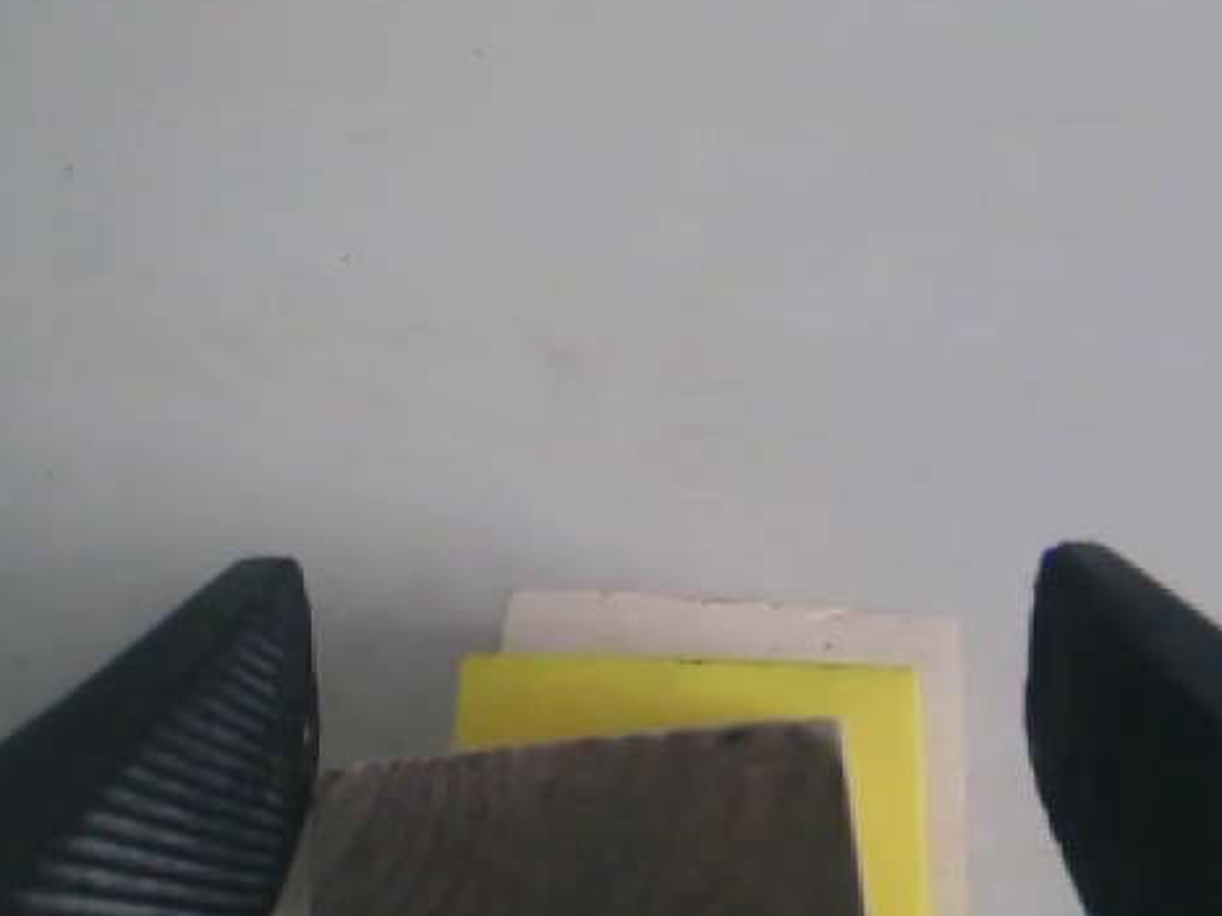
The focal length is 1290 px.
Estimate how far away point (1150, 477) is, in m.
0.300
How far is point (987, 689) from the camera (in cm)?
28.9
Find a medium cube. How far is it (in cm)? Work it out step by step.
Position in the image: (582, 849)
Opposite edges: (307, 844), (854, 844)
Size in pixels = 854 - 307 = 547 px
Actual size: about 4.8 cm
Depth = focal length * actual size / size in pixels = 1290 * 4.8 / 547 = 11.3 cm
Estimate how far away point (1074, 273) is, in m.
0.319
